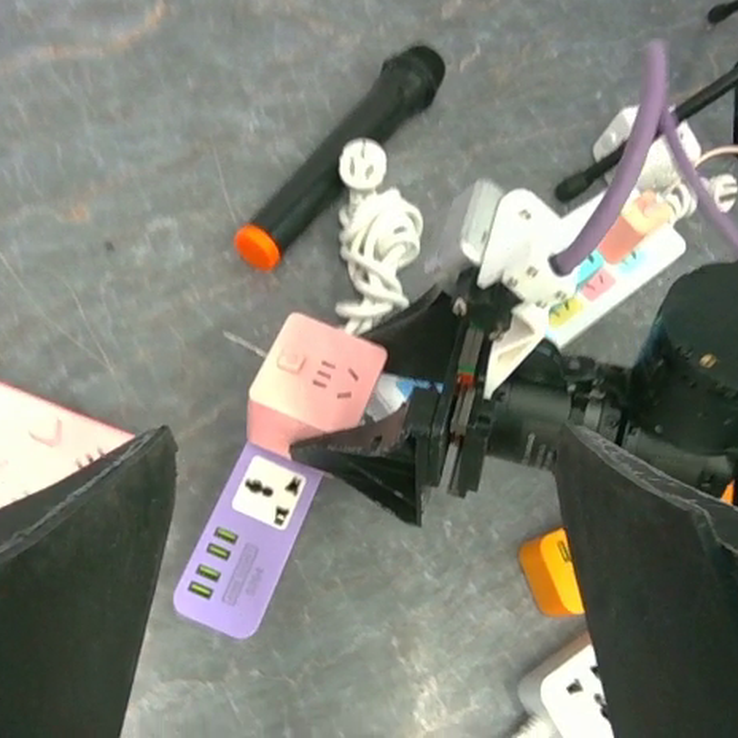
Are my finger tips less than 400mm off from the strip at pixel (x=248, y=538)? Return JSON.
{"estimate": true}

